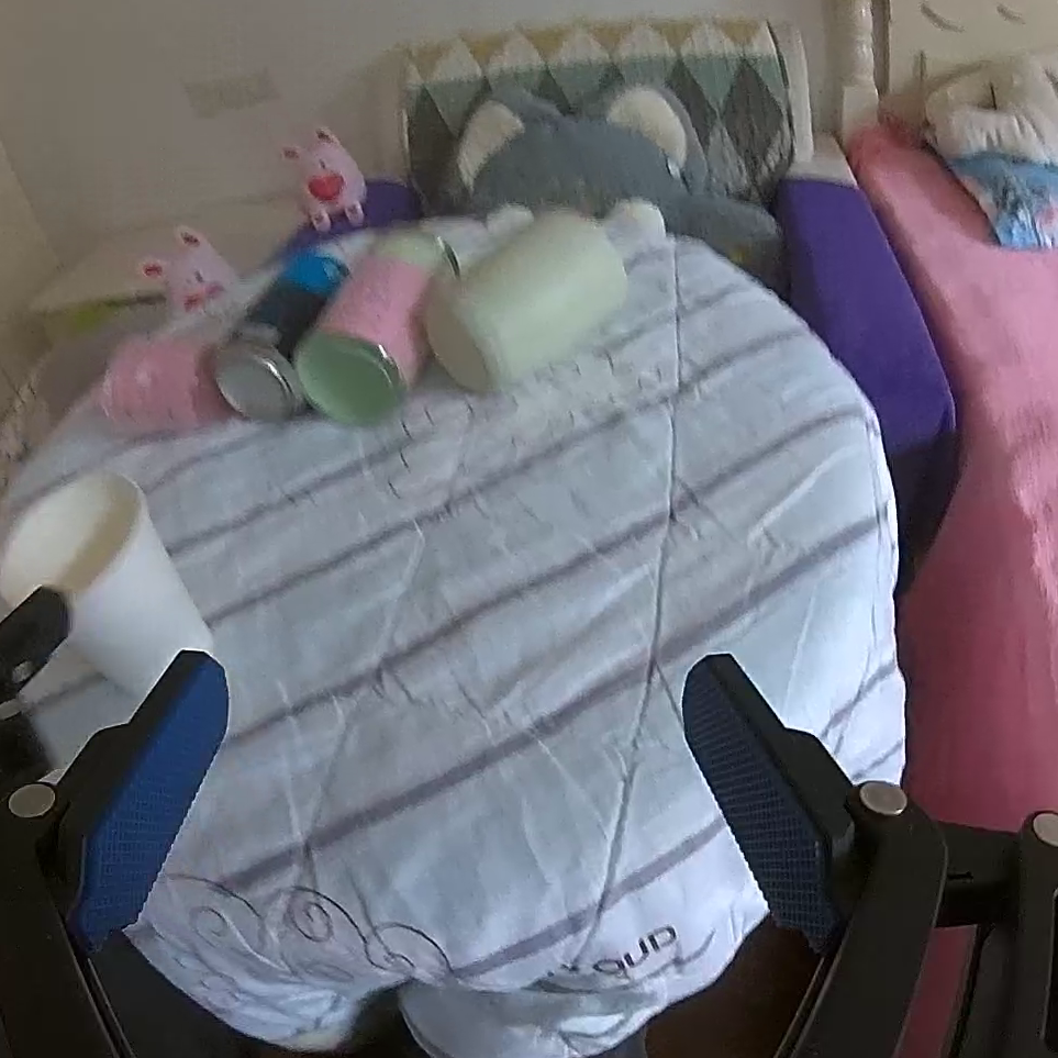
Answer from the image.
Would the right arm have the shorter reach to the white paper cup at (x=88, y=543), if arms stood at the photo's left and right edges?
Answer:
No.
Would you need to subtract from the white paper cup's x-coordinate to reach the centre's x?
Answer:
No.
